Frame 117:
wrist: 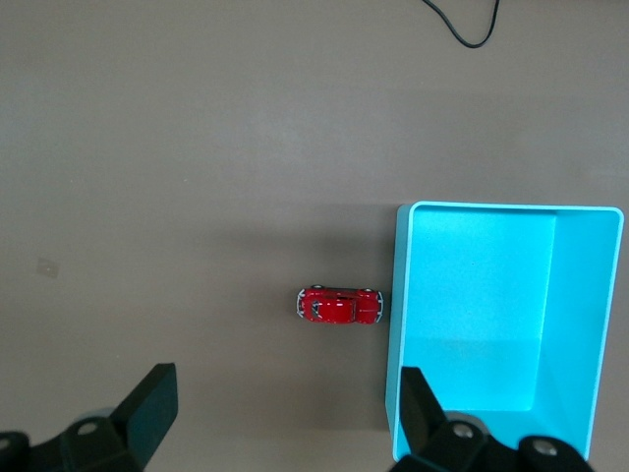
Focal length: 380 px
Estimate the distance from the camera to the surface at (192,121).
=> ~19.6 inches
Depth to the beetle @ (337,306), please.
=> ~19.1 inches
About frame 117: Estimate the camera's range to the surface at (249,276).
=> ~20.7 inches
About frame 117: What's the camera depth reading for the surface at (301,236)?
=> ~20.5 inches
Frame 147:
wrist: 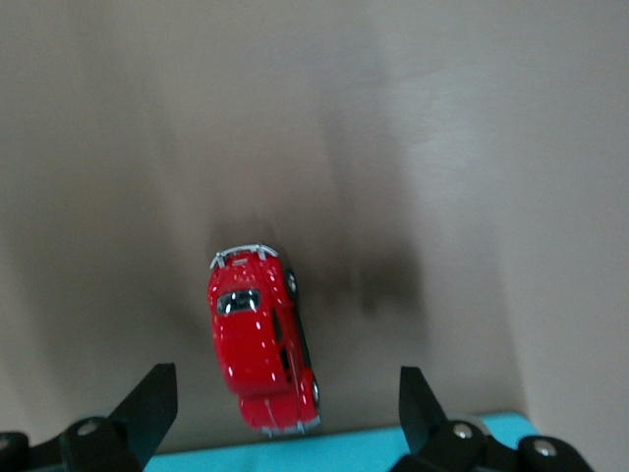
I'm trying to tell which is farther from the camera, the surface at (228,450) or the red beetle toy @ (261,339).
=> The surface at (228,450)
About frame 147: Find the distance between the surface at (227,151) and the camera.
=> ~8.3 inches
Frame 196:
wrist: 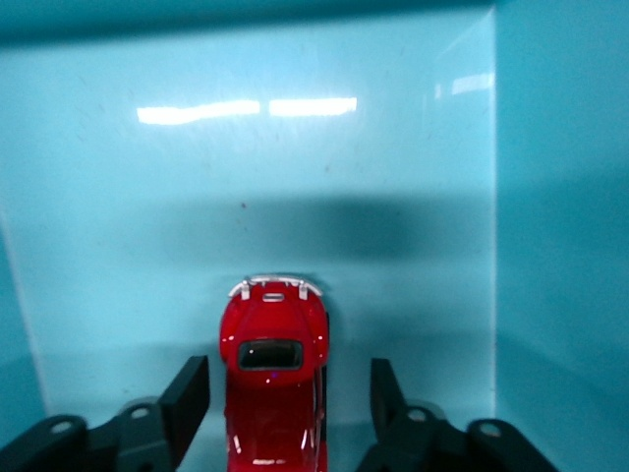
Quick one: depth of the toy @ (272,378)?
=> ~5.4 inches
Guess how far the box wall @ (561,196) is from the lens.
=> ~5.0 inches
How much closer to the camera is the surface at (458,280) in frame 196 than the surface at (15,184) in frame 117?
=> 13.1 inches
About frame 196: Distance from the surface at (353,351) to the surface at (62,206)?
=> ~5.7 inches
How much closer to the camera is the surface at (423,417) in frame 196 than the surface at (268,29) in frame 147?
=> 3.4 inches
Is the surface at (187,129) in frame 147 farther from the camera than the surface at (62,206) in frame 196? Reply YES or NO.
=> YES
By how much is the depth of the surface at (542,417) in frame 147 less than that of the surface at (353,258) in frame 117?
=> 12.0 inches
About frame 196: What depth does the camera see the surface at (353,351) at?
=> ~7.0 inches
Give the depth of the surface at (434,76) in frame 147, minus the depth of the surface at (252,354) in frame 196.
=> 2.0 inches
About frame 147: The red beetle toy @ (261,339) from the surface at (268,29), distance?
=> ~6.2 inches
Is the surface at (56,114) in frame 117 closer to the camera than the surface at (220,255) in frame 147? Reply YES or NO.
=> NO
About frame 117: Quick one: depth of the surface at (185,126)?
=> ~19.6 inches
